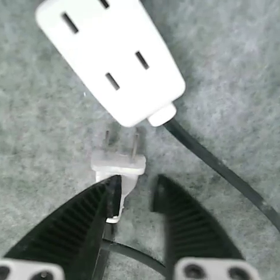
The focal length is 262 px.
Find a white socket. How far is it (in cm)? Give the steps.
Location: (112, 58)
Edges: (81, 80), (153, 24)
Apparent size = sqrt((153 - 81)**2 + (80 - 24)**2) = 91 px
True size ~ 2.8 cm
Depth = focal length * true size / apparent size = 262 * 2.8 / 91 = 8.1 cm
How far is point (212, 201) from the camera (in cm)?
12.8
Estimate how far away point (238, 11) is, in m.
0.09
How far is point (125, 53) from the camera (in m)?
0.08
